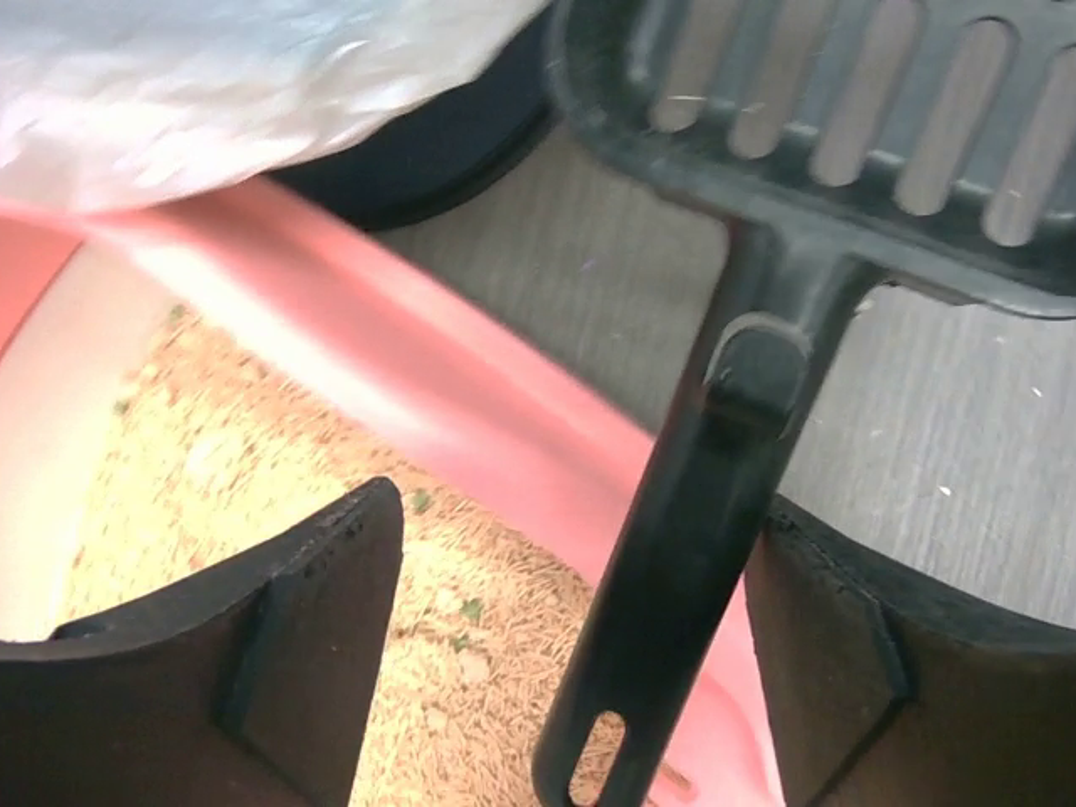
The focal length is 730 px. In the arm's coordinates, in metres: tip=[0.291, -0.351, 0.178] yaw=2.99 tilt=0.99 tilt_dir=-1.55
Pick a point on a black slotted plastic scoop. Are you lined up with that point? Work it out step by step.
Black slotted plastic scoop: at (969, 150)
Where the gripper would land, going straight down: (618, 491)
Error right in the picture: about 0.073 m
Error up in the picture: about 0.054 m
Picture right, in the arm's axes = (cos(yaw), sin(yaw)) = (cos(2.99), sin(2.99)) = (-0.989, 0.151)
Picture up, in the arm's axes = (-sin(yaw), cos(yaw)) = (-0.151, -0.989)
Move = error right * picture right + error up * picture up = 0.073 * (-0.989, 0.151) + 0.054 * (-0.151, -0.989) = (-0.080, -0.042) m
Goal = tip + move = (0.291, -0.351) + (-0.080, -0.042) = (0.211, -0.393) m
Distance to move = sqrt((-0.080)^2 + (-0.042)^2) = 0.090 m
Lined up (within 0.02 m)? 0.090 >= 0.02, so no
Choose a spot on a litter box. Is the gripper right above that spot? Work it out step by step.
Litter box: at (12, 310)
Where the gripper would land, going straight down: (618, 491)
Error right in the picture: about -0.233 m
Error up in the picture: about 0.066 m
Picture right, in the arm's axes = (cos(yaw), sin(yaw)) = (cos(2.99), sin(2.99)) = (-0.989, 0.151)
Picture up, in the arm's axes = (-sin(yaw), cos(yaw)) = (-0.151, -0.989)
Move = error right * picture right + error up * picture up = -0.233 * (-0.989, 0.151) + 0.066 * (-0.151, -0.989) = (0.220, -0.100) m
Goal = tip + move = (0.291, -0.351) + (0.220, -0.100) = (0.511, -0.451) m
Distance to move = sqrt(0.220^2 + (-0.100)^2) = 0.242 m
Lined up (within 0.02 m)? 0.242 >= 0.02, so no
